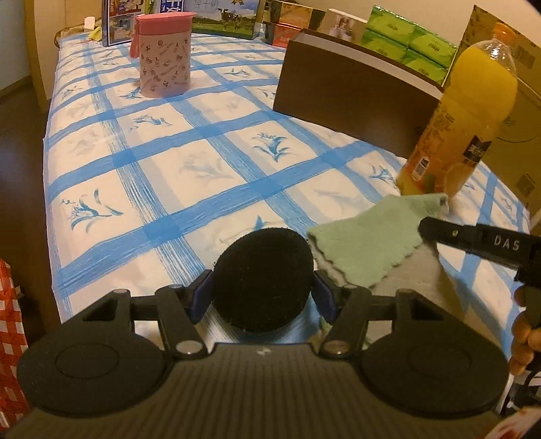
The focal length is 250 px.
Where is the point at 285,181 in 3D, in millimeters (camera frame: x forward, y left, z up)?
(265, -23, 35)

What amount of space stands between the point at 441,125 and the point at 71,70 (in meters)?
0.760

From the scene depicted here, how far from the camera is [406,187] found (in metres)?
0.293

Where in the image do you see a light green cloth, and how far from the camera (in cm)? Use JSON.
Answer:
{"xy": [369, 240], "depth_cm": 20.4}

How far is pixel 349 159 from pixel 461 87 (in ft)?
0.591

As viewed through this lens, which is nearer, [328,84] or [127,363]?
[127,363]

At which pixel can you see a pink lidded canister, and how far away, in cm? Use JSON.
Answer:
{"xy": [165, 53], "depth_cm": 29.7}

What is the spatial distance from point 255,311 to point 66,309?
0.467 feet

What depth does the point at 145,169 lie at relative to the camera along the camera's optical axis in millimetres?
238

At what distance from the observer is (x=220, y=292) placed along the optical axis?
13.7 cm

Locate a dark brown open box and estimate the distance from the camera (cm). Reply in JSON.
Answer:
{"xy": [351, 91], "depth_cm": 31.0}

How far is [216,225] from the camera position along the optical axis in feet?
0.695

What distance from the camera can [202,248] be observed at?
0.636ft

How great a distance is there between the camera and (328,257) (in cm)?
19.7

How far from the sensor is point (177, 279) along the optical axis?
0.173 m

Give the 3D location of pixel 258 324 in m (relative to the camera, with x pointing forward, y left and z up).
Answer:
(0.131, 0.003, -0.061)

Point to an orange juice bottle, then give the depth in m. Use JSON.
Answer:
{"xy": [463, 114], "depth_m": 0.195}

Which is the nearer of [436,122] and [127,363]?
[127,363]

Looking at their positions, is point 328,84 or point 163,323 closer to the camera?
point 163,323

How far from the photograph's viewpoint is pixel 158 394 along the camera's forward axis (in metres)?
0.040

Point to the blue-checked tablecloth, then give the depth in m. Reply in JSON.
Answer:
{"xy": [189, 175], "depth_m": 0.243}

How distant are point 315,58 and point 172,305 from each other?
335mm
